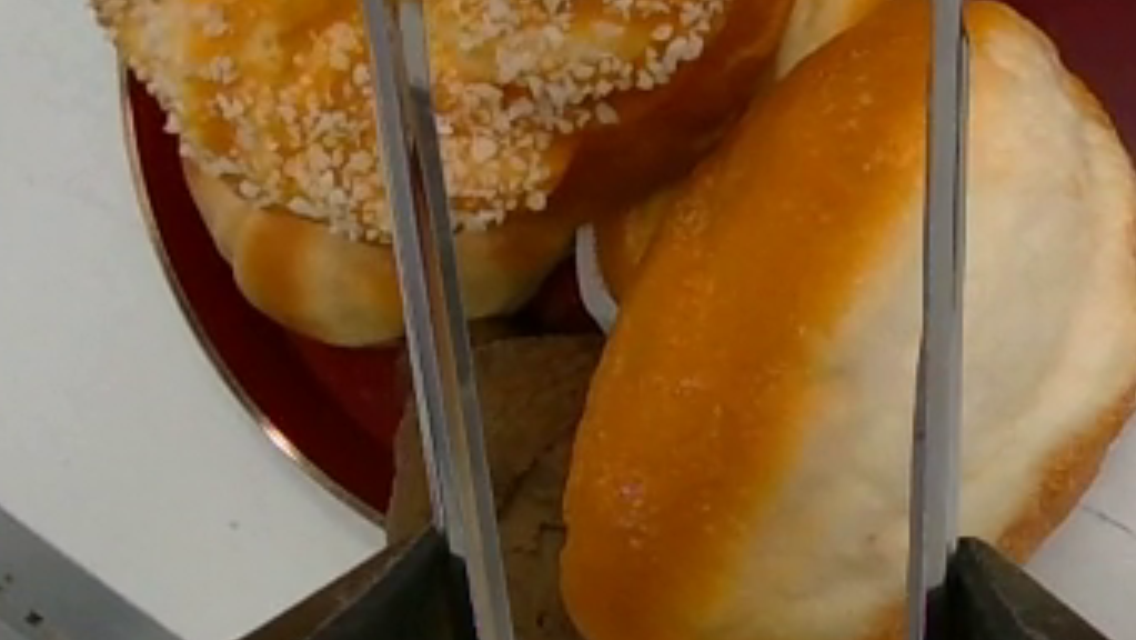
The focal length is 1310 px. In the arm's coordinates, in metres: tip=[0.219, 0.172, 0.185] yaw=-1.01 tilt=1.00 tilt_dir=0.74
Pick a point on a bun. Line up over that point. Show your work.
Bun: pixel (737, 485)
Where the gripper would land: (830, 558)
Offset right in the picture ≈ -0.014 m
Offset up in the picture ≈ 0.012 m
Picture right, in the arm's axes = (cos(yaw), sin(yaw)) = (cos(-1.01), sin(-1.01)) = (0.532, -0.847)
Picture up, in the arm's axes = (-sin(yaw), cos(yaw)) = (0.847, 0.532)
Move = offset right * picture right + offset up * picture up = -0.014 * (0.532, -0.847) + 0.012 * (0.847, 0.532) = (0.003, 0.018) m
Goal = tip + move = (0.219, 0.172) + (0.003, 0.018) = (0.222, 0.190) m
Length of the move = sqrt(0.003^2 + 0.018^2) = 0.018 m
Lined up before the move (within 0.02 m)? 0.018 < 0.02, so yes
